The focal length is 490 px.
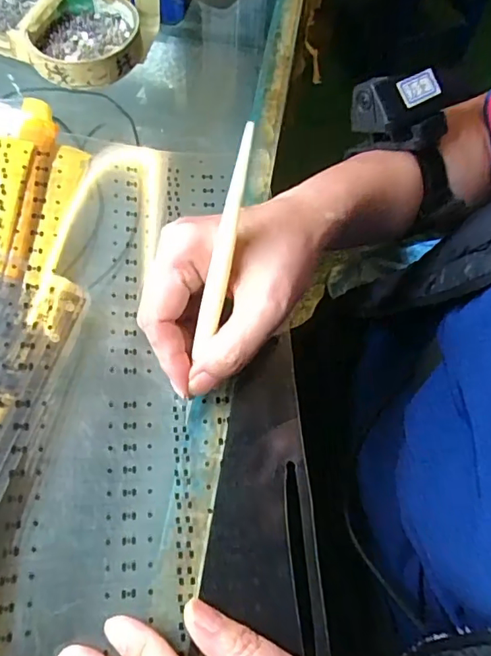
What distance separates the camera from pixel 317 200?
0.864 feet

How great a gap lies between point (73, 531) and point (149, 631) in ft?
0.184

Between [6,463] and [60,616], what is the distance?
0.072 m

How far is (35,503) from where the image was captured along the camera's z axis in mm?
230

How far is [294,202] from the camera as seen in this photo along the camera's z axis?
259 mm

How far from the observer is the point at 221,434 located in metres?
0.264

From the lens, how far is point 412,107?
0.286 m

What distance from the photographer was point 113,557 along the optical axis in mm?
237

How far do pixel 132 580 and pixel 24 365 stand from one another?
115mm

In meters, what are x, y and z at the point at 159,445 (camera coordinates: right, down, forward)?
(-0.047, 0.060, 0.258)

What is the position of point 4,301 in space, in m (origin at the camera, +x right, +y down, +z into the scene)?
(-0.128, -0.015, 0.250)

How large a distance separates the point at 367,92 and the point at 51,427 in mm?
252

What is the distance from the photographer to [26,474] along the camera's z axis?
0.230 meters

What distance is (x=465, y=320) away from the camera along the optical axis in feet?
0.906

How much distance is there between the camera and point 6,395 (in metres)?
0.236

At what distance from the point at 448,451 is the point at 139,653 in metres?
0.179

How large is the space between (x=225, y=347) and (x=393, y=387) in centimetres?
21.8

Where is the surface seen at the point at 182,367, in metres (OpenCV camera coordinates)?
(-0.033, 0.018, 0.244)
